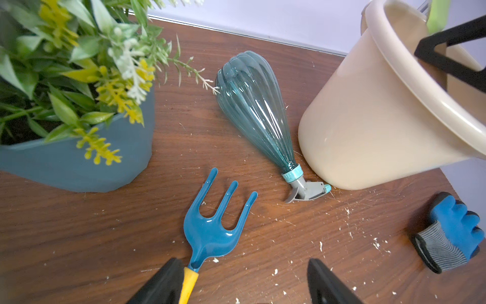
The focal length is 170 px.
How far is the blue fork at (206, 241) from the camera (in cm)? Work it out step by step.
True span ≈ 6.0 cm
Opposite edges: (183, 228), (227, 253)
Span in the image = √((227 − 183)² + (253 − 228)²) = 51 px
Distance from the camera = focal length × true span ÷ span in the image = 170 × 6.0 ÷ 51 = 20.0 cm
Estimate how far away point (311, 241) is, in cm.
25.3
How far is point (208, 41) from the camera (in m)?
0.354
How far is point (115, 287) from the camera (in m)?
0.167
